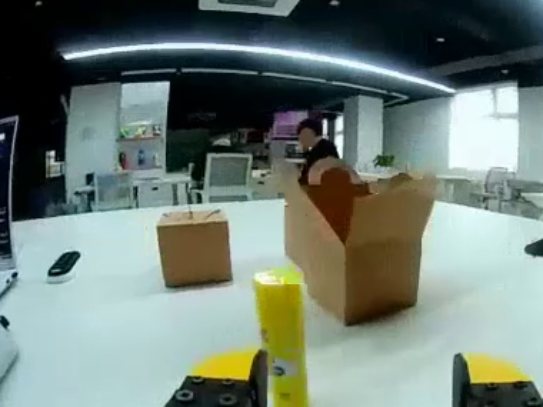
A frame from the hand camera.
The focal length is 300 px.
Is the spot at pixel (359, 383) more than 30 centimeters from where the picture was taken? (yes/no)
Answer: No.
Depth difference? the spot at pixel (535, 30) vs. the opened paper box at (362, 246). Use a full sentence.
Answer: The difference in camera distance, the spot at pixel (535, 30) minus the opened paper box at (362, 246), is 170 centimeters.
Which of the spot at pixel (472, 16) and the spot at pixel (392, 124) is at the greater distance from the camera? Use a full sentence.
Answer: Of the pair the spot at pixel (472, 16) and the spot at pixel (392, 124), the one farther out is the spot at pixel (392, 124).
Relative to the camera, is the spot at pixel (396, 354) farther off than the spot at pixel (429, 32)? (yes/no)
Answer: No.
please estimate depth for the spot at pixel (400, 293)
Use a full sentence.
Answer: The depth of the spot at pixel (400, 293) is 28 centimeters.
